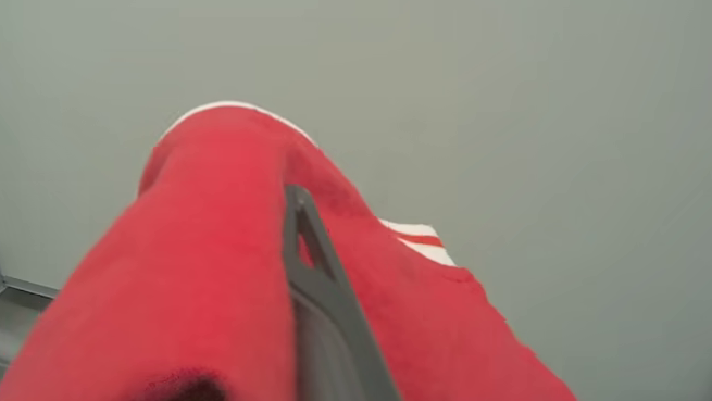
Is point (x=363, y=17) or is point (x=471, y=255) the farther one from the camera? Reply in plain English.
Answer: Point (x=471, y=255) is further.
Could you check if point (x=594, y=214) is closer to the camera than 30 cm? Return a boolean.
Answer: False
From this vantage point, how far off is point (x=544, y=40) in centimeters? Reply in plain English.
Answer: 45.6 cm.
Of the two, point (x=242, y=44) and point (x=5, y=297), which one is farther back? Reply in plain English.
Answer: Point (x=5, y=297) is the farther one.
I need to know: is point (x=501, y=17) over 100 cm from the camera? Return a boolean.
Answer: False
